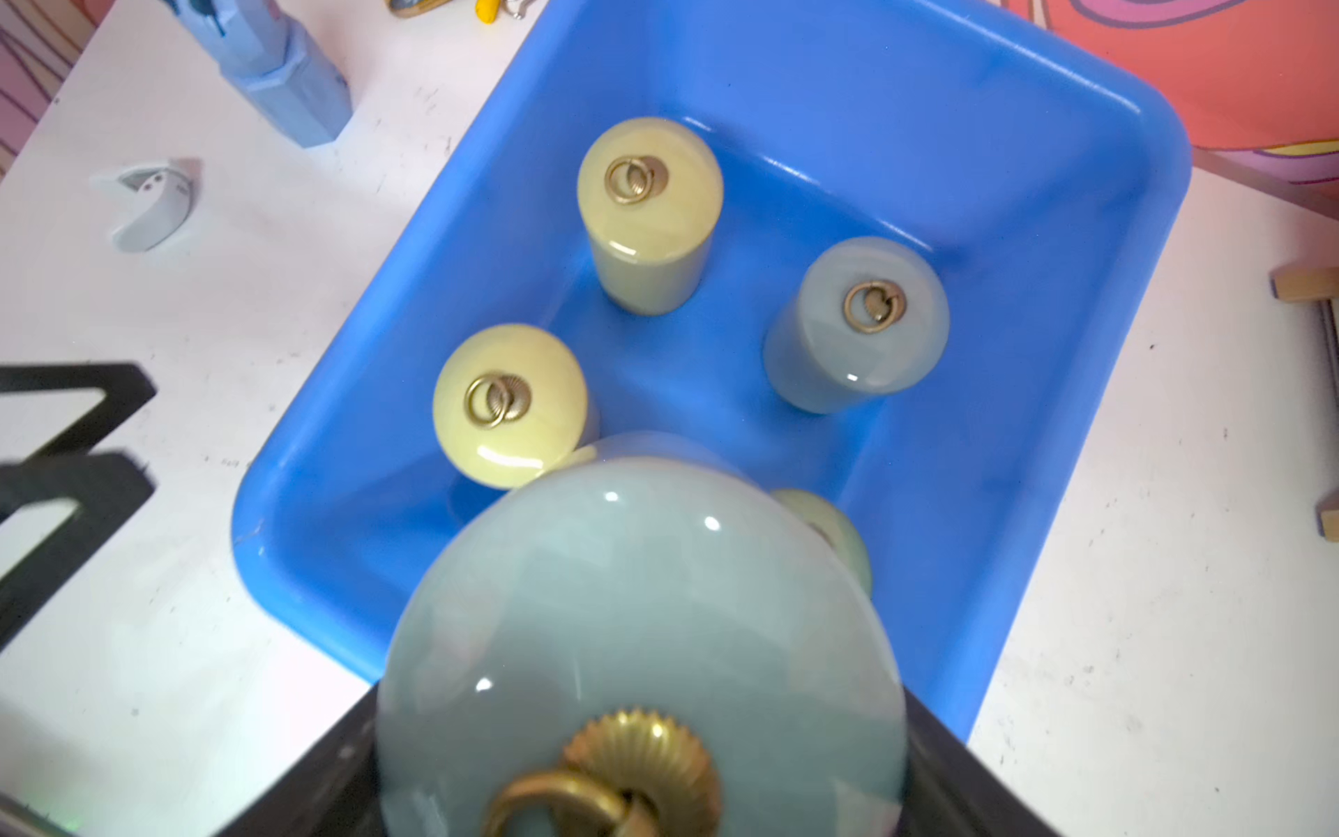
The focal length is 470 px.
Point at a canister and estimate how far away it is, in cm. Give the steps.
Position in the image: (648, 181)
Edge pixels: (577, 193), (711, 235)
Size in pixels = sqrt((711 - 577)**2 + (235 - 193)**2) = 140 px
Physical size ~ 7.6 cm
Distance = focal length * physical size / size in pixels = 470 * 7.6 / 140 = 25.5 cm
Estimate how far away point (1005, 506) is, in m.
0.20
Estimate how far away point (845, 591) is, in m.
0.07
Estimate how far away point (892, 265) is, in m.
0.25
